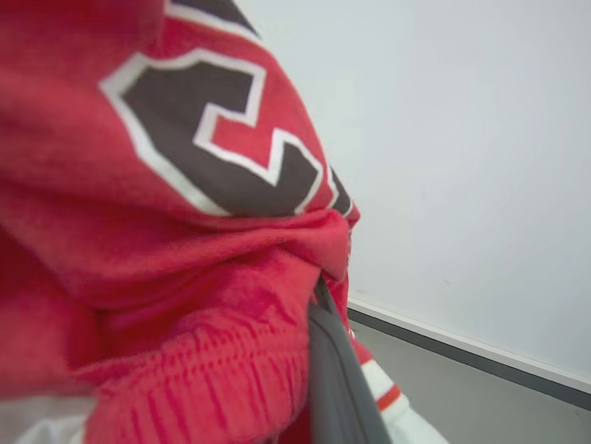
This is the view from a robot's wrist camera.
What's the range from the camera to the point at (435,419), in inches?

The point at (435,419) sits about 20.2 in away.

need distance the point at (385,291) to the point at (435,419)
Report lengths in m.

Around 0.294 m, point to point.

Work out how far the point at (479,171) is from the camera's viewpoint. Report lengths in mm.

523 mm or so.

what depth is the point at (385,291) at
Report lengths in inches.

Roughly 29.1 in.

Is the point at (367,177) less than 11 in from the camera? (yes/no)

no

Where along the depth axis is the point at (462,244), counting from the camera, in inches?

Depth: 23.0 in.

